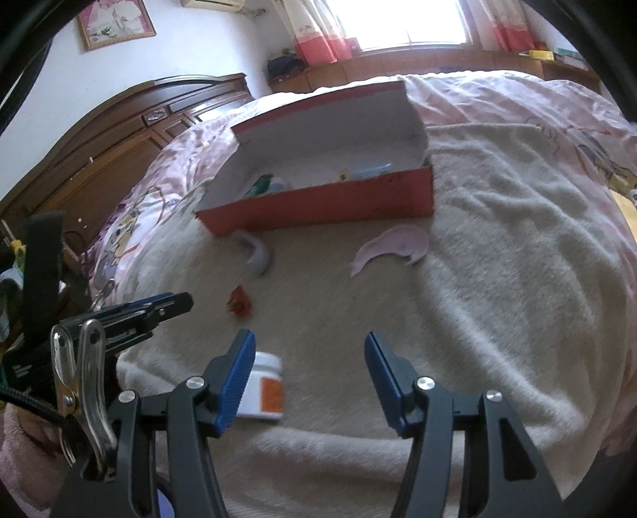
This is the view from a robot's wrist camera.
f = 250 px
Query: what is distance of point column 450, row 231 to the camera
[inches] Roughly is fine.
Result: 7 in
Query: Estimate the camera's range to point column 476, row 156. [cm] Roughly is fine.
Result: 22 cm
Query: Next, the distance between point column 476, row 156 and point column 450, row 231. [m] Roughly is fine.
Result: 0.14 m
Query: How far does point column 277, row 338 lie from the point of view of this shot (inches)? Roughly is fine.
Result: 7 in
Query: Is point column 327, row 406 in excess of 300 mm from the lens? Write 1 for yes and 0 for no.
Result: 0
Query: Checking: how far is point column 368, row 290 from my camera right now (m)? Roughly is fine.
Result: 0.18 m
